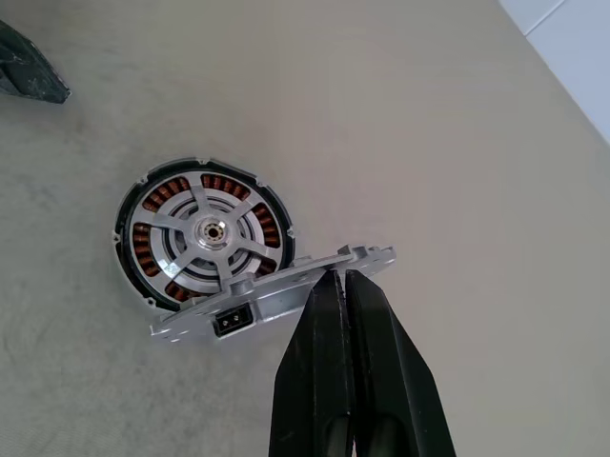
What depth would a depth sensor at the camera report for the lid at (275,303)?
approximately 0.12 metres
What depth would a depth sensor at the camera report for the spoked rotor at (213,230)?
approximately 0.18 metres
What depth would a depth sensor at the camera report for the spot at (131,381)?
approximately 0.17 metres
